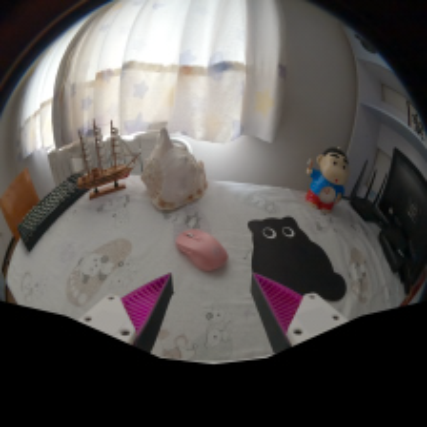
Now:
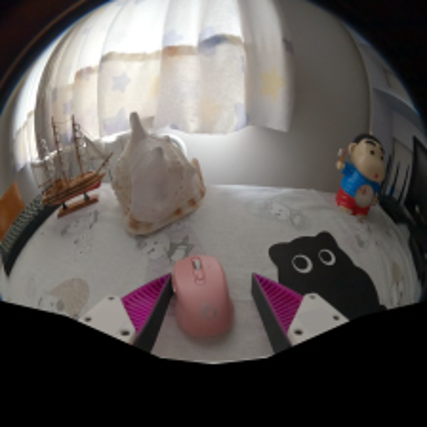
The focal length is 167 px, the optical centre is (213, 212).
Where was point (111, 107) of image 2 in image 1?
[132, 111]
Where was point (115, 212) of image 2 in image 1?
[143, 196]
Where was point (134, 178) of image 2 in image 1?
[165, 173]
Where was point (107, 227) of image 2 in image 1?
[139, 206]
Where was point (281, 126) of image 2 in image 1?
[267, 138]
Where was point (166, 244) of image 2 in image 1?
[184, 216]
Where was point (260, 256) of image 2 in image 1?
[242, 226]
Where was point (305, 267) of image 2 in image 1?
[271, 235]
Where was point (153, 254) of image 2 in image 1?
[176, 221]
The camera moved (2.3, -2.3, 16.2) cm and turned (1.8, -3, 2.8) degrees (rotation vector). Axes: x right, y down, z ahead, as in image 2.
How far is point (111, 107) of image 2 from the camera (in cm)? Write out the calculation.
Same point in image 1: (132, 111)
Lens distortion: too large to triangulate
Depth ≈ 39.9 cm
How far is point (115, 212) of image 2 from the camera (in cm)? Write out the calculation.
Same point in image 1: (143, 196)
Lens distortion: too large to triangulate
Depth ≈ 30.7 cm
